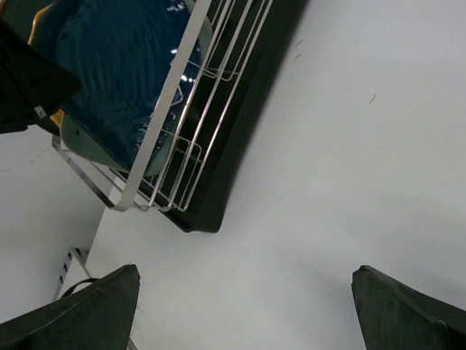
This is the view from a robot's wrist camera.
[request] how far away is the dish rack located at (252,31) from the camera in this shot
(Unit: millimetres) A rough figure will do. Tell me briefly.
[reply] 395 millimeters, roughly.
[request] Give the lateral move that would center the gripper on the dish rack located at (252,31). (Unit: millimetres) A rough figure will do. Tell me briefly.
[reply] Close to 6 millimeters to the right.
